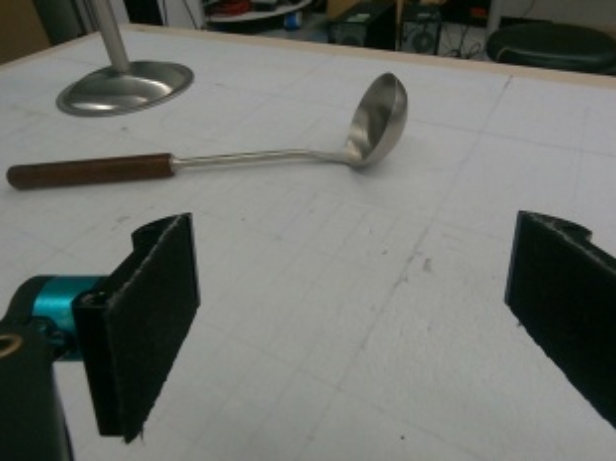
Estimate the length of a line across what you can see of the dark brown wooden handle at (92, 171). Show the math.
Real size ≈ 12.2 cm
Endpoints: (7, 178), (169, 165)
Apparent size = sqrt((169 - 7)^2 + (178 - 165)^2) = 163 px
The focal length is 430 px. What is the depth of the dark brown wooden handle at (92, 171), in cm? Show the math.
Depth = focal length * real size / apparent size = 430 * 12.2 / 163 = 32.2 cm
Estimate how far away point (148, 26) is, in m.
0.691
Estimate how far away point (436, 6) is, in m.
1.824
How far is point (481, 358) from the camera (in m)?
0.191
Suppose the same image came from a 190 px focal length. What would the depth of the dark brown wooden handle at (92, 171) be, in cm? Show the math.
Depth = focal length * real size / apparent size = 190 * 12.2 / 163 = 14.2 cm
